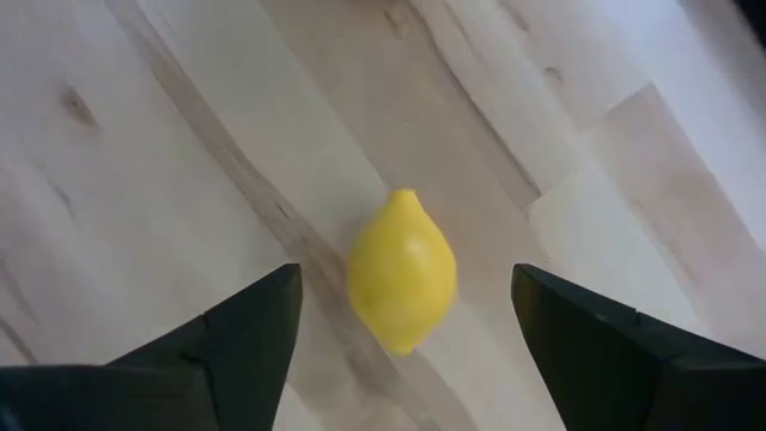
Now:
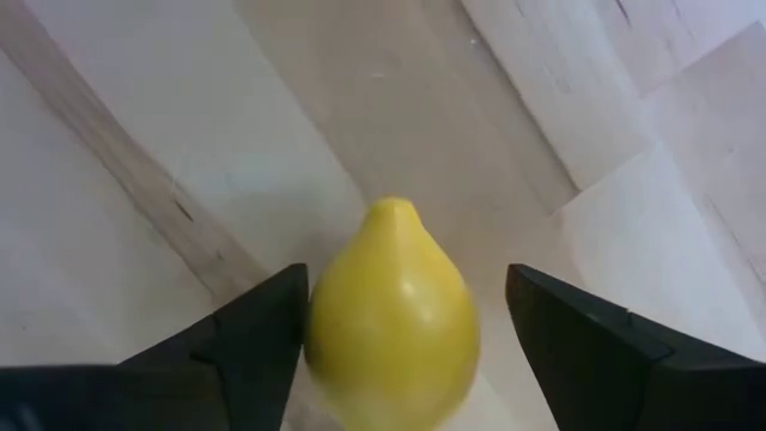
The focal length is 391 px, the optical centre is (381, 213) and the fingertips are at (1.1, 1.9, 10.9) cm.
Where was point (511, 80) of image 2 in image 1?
[490, 125]
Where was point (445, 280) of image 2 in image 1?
[435, 242]
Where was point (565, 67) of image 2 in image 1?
[525, 114]
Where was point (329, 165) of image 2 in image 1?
[372, 177]
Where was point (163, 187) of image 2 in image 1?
[270, 195]
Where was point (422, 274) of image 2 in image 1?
[419, 238]
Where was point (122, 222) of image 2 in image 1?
[243, 218]
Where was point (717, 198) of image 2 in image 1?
[642, 200]
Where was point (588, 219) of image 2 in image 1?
[548, 214]
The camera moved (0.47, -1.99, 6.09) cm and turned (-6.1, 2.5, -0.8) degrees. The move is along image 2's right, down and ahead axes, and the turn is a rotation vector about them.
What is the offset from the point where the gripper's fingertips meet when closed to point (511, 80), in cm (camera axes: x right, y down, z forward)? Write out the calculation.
Match in image 1: (490, 125)
Lens distortion: small
Corrected for the turn = (490, 125) rotated by (6.1, -2.5, 0.8) degrees = (476, 83)
Shift in x = 476 - 511 = -35 px
Pixels from centre = 476 - 381 = 95 px
Depth = (focal length · move right - pixels from centre · move ahead) / shift = (391 · 0.47 - 95 · 6.09) / (-35) = (183.77 - 578.55) / (-35) = -394.78 / (-35) = 11.3 cm
Right of the camera = (x - centre x) · depth / focal length = (511 - 381) · 11.3 / 391 = 3.8 cm
Down from the camera = (y - centre y) · depth / focal length = (80 - 213) · 11.3 / 391 = -3.8 cm
From the fingertips = (right, down, depth) - fingertips = (3.8, -3.8, 11.3) - (1.1, 1.9, 10.9) = (2.7, -5.7, 0.4) cm
Would the fingertips close on that exact spot? no
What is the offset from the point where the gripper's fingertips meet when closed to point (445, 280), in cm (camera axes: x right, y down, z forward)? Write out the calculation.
Match in image 1: (435, 242)
Lens distortion: small
Corrected for the turn = (435, 242) rotated by (6.1, -2.5, 0.8) degrees = (417, 201)
Shift in y = 201 - 280 = -79 px
Pixels from centre = 201 - 213 = -12 px
Depth = (focal length · move down - pixels from centre · move ahead) / shift = (391 · (-1.99) - (-12) · 6.09) / (-79) = (-778.09 - (-73.08)) / (-79) = -705.01 / (-79) = 8.9 cm
Right of the camera = (x - centre x) · depth / focal length = (445 - 381) · 8.9 / 391 = 1.5 cm
Down from the camera = (y - centre y) · depth / focal length = (280 - 213) · 8.9 / 391 = 1.5 cm
From the fingertips = (right, down, depth) - fingertips = (1.5, 1.5, 8.9) - (1.1, 1.9, 10.9) = (0.4, -0.4, -2.0) cm
Would the fingertips close on that exact spot? yes
